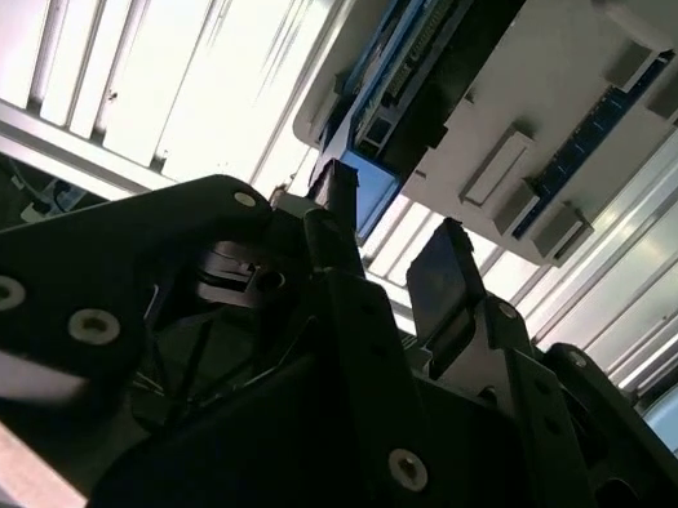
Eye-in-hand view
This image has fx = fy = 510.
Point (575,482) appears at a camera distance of 7.6 centimetres.
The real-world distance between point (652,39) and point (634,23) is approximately 0.9 centimetres.
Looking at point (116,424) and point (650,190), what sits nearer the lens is point (116,424).
